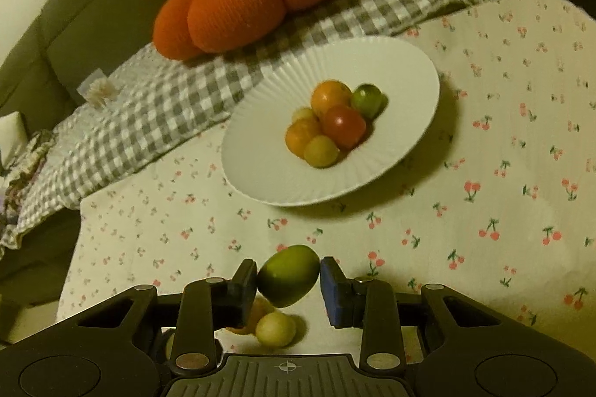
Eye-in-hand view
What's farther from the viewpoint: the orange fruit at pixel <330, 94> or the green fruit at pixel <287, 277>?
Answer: the orange fruit
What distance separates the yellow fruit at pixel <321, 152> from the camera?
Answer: 25.8 centimetres
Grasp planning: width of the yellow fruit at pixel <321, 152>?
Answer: 2.7 centimetres
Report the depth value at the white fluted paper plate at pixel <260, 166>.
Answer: 29.1 centimetres
